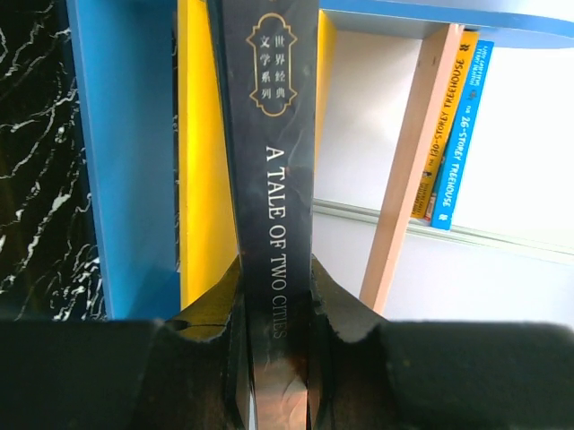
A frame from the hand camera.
viewer distance to the spot at (143, 239): 60 cm.
range to the yellow board seen at (202, 179): 47 cm.
distance from camera to the spot at (456, 159): 37 cm.
est. distance the yellow board seen at (202, 179) to the spot at (518, 107): 57 cm.
depth order the spot at (176, 288) vs the spot at (448, 36) - farther: The spot at (176, 288).
the spot at (504, 296) depth (from camera): 78 cm.
the spot at (91, 205) or the spot at (518, 107) in front: The spot at (91, 205).
real distance the spot at (504, 296) to the spot at (456, 159): 57 cm.
